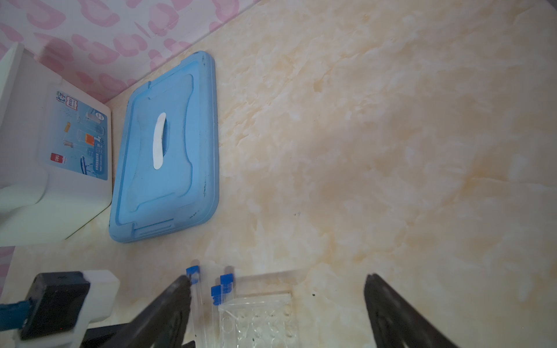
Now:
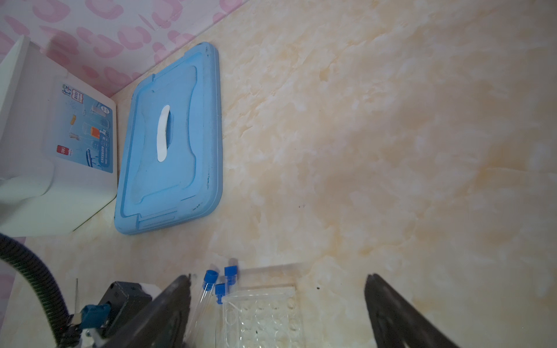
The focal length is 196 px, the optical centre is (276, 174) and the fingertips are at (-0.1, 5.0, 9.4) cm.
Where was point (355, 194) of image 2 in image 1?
[349, 203]
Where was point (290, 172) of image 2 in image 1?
[285, 180]
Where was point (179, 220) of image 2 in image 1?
[175, 228]
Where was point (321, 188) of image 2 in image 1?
[315, 197]
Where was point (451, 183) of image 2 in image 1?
[439, 192]
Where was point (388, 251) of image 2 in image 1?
[380, 258]
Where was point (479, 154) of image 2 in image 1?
[465, 165]
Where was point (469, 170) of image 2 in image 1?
[456, 180]
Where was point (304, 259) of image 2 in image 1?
[300, 267]
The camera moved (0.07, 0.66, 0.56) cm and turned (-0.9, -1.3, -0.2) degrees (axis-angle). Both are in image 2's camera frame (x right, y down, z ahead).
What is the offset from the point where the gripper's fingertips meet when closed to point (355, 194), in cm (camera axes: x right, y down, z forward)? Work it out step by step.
Same point in image 1: (349, 203)
Lens distortion: small
With the camera's turn undone = (349, 203) rotated by (0.9, 1.3, 0.2) degrees = (354, 200)
Shift in y = 200 − 194 = 6 px, too small to triangulate
Estimated depth ≈ 21.7 cm
Right of the camera = (x − centre x) × depth ÷ focal length = (355 − 276) × 21.7 ÷ 196 = 8.7 cm
Down from the camera = (y − centre y) × depth ÷ focal length = (194 − 174) × 21.7 ÷ 196 = 2.2 cm
From the fingertips = (right, down, depth) − fingertips = (8.7, 2.2, 21.7) − (-0.1, 5.0, 9.4) = (8.8, -2.8, 12.3) cm
Would closing now pinch that exact spot? no
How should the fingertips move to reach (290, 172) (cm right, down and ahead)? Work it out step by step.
Same point in image 1: (285, 180)
Lens distortion: small
With the camera's turn undone = (285, 180) rotated by (0.9, 1.3, 0.2) degrees = (289, 177)
Shift in y = 177 − 172 = 5 px, too small to triangulate
Estimated depth ≈ 25.7 cm
Right of the camera = (x − centre x) × depth ÷ focal length = (290 − 276) × 25.7 ÷ 196 = 1.8 cm
Down from the camera = (y − centre y) × depth ÷ focal length = (172 − 174) × 25.7 ÷ 196 = -0.3 cm
From the fingertips = (right, down, depth) − fingertips = (1.8, -0.3, 25.7) − (-0.1, 5.0, 9.4) = (1.9, -5.3, 16.3) cm
Would closing now pinch that exact spot? no
